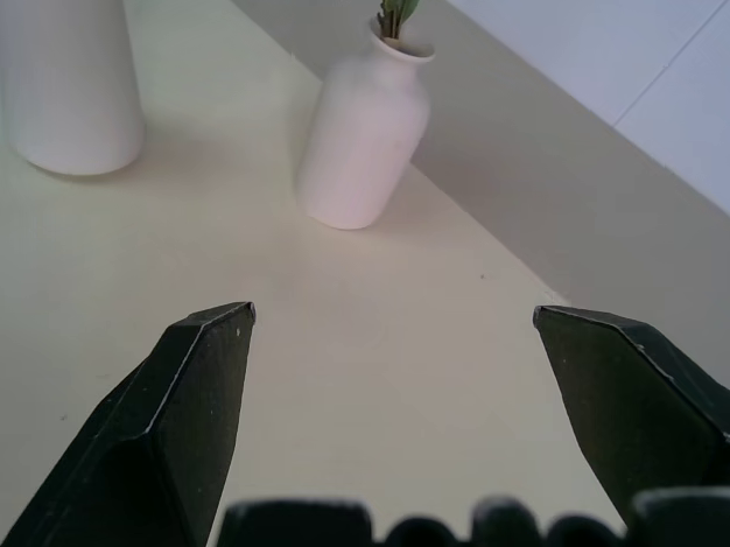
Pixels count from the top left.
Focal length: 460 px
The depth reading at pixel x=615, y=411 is 7.5 cm.
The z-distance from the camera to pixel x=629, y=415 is 7.2 cm.
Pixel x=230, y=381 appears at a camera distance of 8.7 cm.
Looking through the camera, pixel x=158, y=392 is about 6.3 cm away.
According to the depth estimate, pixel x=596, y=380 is 8.0 cm from the camera.
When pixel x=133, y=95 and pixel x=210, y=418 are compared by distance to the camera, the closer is pixel x=210, y=418.
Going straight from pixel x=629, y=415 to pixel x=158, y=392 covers 7.1 cm.
